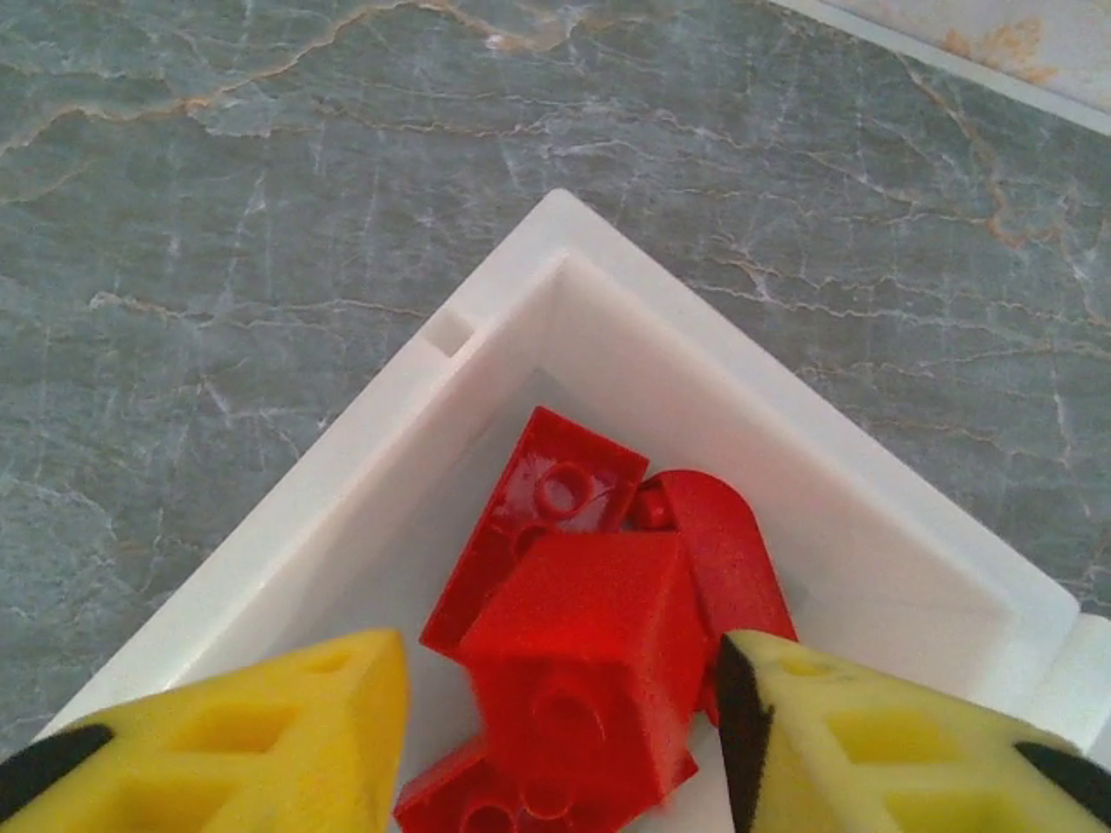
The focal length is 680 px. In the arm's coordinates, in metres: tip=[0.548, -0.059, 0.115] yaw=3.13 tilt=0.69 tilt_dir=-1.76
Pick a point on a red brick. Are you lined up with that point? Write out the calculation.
Red brick: at (591, 608)
Spot straight below the gripper: (511, 623)
Error right in the picture ~ 0.009 m
Error up in the picture ~ 0.007 m
Picture right, in the arm's axes = (cos(yaw), sin(yaw)) = (cos(3.13), sin(3.13)) = (-1.000, 0.012)
Picture up, in the arm's axes = (-sin(yaw), cos(yaw)) = (-0.012, -1.000)
Move = error right * picture right + error up * picture up = 0.009 * (-1.000, 0.012) + 0.007 * (-0.012, -1.000) = (-0.009, -0.007) m
Target = tip + move = (0.548, -0.059) + (-0.009, -0.007) = (0.539, -0.066) m
Distance to move = sqrt((-0.009)**2 + (-0.007)**2) = 0.011 m
Lined up (within 0.02 m)? 0.011 < 0.02, so yes
